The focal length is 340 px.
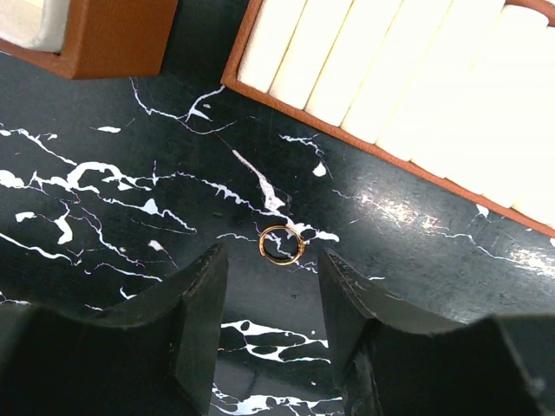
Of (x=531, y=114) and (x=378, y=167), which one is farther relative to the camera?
(x=378, y=167)

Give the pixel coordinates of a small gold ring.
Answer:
[281,244]

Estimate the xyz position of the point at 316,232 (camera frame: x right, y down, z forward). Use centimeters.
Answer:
(1.8, 1.0, 16.3)

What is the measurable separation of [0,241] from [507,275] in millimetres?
261

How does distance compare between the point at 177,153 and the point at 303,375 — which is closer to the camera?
the point at 177,153

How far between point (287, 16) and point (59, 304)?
19.2cm

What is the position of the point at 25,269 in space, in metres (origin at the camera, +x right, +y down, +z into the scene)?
(-0.139, 0.032, 0.184)

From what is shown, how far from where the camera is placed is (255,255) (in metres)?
0.170

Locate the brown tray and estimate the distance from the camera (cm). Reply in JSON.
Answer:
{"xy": [323, 126], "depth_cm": 12.0}

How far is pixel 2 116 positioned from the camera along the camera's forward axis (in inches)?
5.95

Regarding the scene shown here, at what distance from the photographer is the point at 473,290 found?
0.169m

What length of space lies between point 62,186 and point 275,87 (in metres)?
0.117

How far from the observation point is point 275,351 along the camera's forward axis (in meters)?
0.194

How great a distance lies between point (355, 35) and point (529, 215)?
3.75 inches

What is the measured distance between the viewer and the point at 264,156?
150 millimetres

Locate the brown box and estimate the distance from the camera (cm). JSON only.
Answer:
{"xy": [105, 44], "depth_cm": 9.4}

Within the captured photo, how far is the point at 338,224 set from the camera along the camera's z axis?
0.160 metres

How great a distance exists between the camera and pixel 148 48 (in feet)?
0.394

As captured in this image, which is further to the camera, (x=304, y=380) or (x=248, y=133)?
(x=304, y=380)

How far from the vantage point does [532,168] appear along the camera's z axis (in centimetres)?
12.3
